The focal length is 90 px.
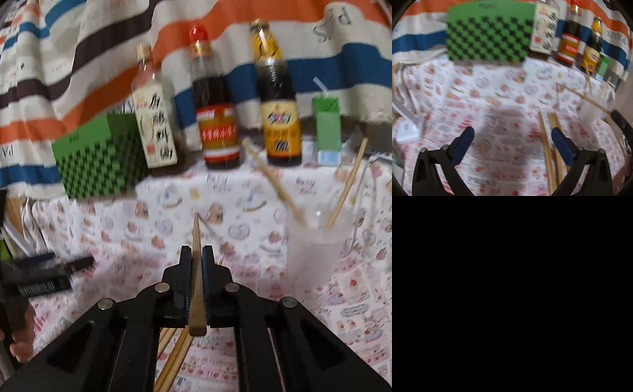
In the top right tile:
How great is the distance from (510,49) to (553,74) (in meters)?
0.132

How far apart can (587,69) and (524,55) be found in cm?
21.1

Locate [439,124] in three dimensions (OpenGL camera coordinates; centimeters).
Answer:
(-20.2, -6.6, -19.2)

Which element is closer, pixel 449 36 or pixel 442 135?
pixel 449 36

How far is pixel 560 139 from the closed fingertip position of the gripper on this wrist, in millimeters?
72

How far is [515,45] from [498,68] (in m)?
0.071

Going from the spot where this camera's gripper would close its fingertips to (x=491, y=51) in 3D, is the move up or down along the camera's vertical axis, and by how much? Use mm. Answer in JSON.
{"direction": "up", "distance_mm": 131}

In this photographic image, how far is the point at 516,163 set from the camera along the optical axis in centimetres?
15.2

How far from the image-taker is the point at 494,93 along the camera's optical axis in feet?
0.835

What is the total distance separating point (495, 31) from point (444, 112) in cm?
26.1

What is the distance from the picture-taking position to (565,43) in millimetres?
198

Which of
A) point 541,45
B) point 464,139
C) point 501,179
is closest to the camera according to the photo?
point 464,139

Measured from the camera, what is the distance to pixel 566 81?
0.775 ft

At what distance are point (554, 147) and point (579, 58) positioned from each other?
0.334 meters

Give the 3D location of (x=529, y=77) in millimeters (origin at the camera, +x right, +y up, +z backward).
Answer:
(46, 58, -228)

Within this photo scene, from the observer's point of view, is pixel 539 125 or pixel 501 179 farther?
pixel 539 125

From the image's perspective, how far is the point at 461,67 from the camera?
195mm

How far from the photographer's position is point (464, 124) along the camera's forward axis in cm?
20.9

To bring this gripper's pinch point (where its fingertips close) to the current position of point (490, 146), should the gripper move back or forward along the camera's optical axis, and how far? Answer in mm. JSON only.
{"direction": "forward", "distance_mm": 46}

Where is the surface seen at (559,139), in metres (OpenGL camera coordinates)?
(0.050, -0.040, -0.082)

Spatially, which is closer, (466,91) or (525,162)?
(525,162)

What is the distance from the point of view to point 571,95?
0.273 meters

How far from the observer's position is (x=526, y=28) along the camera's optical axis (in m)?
0.133

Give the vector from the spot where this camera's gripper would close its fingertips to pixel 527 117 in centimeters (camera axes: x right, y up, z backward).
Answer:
(4.5, -1.3, -12.8)

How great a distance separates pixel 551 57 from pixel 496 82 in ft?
0.671

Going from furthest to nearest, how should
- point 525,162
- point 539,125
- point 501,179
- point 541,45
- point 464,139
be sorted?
point 539,125
point 541,45
point 525,162
point 501,179
point 464,139

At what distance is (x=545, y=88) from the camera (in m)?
0.251
